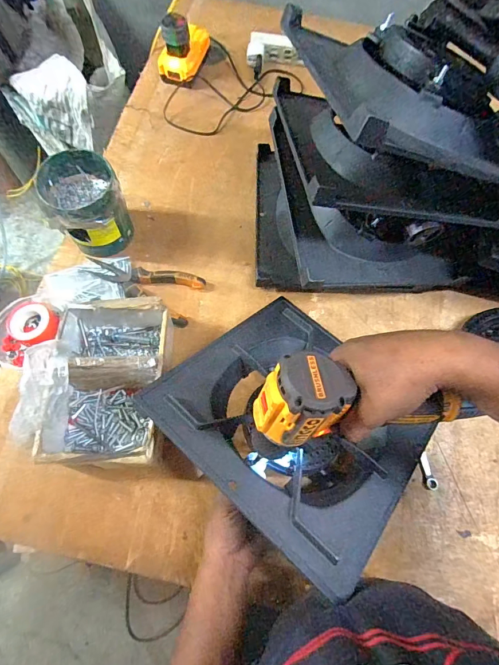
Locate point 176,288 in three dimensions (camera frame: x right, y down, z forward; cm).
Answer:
(-12.4, -7.3, 62.0)

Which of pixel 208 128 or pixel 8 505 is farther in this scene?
pixel 208 128

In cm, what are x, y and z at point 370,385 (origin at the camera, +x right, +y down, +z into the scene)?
(9.7, 4.3, 29.0)

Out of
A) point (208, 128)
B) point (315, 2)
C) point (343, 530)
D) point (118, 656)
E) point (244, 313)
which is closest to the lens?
point (343, 530)

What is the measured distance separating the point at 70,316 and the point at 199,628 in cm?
42.8

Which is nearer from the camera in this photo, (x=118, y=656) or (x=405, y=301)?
(x=405, y=301)

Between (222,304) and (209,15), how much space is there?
0.720 m

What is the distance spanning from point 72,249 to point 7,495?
398 millimetres

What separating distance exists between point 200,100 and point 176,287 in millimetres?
437

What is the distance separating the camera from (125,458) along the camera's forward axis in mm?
447

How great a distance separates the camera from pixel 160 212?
68.4 cm

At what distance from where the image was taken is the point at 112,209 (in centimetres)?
57.1

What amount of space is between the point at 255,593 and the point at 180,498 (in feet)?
0.525

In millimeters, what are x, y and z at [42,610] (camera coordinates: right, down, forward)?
(-643, 866, 1121)

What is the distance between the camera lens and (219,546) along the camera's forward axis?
0.419 metres

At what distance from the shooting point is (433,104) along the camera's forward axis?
1.266 feet

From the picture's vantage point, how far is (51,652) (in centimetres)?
108.7

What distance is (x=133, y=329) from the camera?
586mm

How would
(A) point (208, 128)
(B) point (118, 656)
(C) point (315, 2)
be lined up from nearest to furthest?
(A) point (208, 128) → (C) point (315, 2) → (B) point (118, 656)

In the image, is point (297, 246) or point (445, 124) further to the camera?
point (297, 246)

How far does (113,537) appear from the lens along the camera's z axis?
486 millimetres

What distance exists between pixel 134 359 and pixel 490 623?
573mm

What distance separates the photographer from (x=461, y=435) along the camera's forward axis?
0.552m
